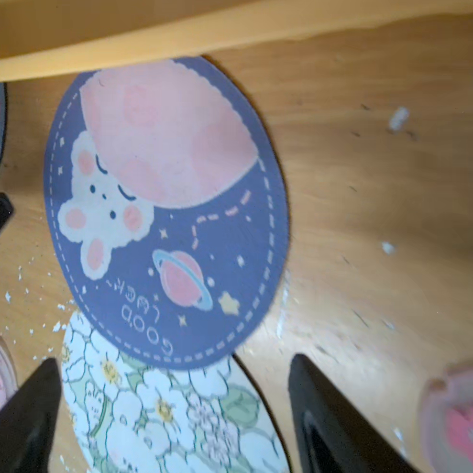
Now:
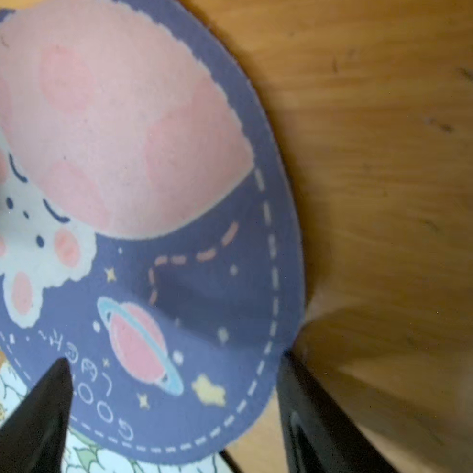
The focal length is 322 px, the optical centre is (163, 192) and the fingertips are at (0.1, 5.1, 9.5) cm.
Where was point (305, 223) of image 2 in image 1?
[287, 189]
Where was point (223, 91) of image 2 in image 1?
[239, 115]
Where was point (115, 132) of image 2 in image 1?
[172, 139]
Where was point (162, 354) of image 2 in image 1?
[200, 282]
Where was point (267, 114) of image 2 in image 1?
[264, 128]
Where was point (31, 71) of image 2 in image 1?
[117, 101]
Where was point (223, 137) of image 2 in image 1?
[239, 141]
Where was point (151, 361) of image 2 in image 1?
[191, 288]
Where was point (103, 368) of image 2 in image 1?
[153, 301]
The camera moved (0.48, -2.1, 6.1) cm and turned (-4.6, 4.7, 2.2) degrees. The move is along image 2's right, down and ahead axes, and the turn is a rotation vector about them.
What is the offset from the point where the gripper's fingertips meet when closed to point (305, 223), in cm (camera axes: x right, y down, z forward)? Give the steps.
In image 1: (287, 189)
Lens distortion: small
With the camera's turn undone = (287, 189) rotated by (4.6, -4.7, -2.2) degrees = (257, 159)
Parallax in y = 159 - 223 = -64 px
Pixels from centre = 159 - 192 = -33 px
Depth = (focal length · move down - pixels from centre · move ahead) / parallax = (322 · (-2.1) - (-33) · 6.1) / (-64) = (-676.2 - (-201.3)) / (-64) = -474.9 / (-64) = 7.4 cm
Right of the camera = (x - centre x) · depth / focal length = (305 - 163) · 7.4 / 322 = 3.3 cm
Down from the camera = (y - centre y) · depth / focal length = (223 - 192) · 7.4 / 322 = 0.7 cm
From the fingertips = (right, down, depth) - fingertips = (3.3, 0.7, 7.4) - (0.1, 5.1, 9.5) = (3.2, -4.4, -2.1) cm
Between the fingers? no
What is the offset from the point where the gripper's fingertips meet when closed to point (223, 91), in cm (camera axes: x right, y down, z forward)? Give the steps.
In image 1: (239, 115)
Lens distortion: small, but non-square pixels can throw off triangulation
Depth ≈ 8.7 cm
Right of the camera ≈ 1.6 cm
Down from the camera ≈ -2.5 cm
From the fingertips = (right, down, depth) - fingertips = (1.6, -2.5, 8.7) - (0.1, 5.1, 9.5) = (1.5, -7.6, -0.8) cm
Between the fingers? no
